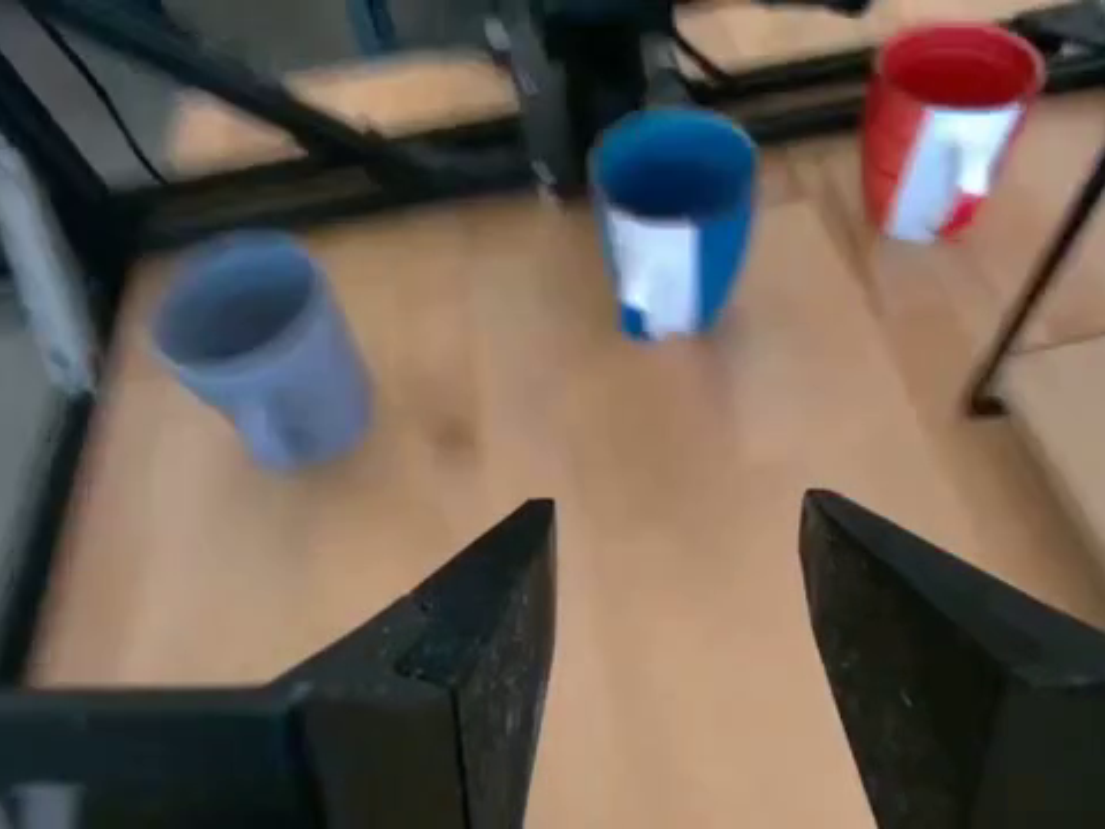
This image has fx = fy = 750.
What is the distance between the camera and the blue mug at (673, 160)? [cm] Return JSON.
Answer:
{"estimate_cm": 40.6}
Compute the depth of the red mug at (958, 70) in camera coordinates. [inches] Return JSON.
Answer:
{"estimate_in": 17.1}
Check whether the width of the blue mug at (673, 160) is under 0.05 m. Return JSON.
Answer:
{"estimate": false}
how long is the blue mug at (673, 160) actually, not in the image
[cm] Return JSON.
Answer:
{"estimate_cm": 12.0}
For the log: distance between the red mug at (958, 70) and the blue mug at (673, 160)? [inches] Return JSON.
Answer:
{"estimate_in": 7.2}
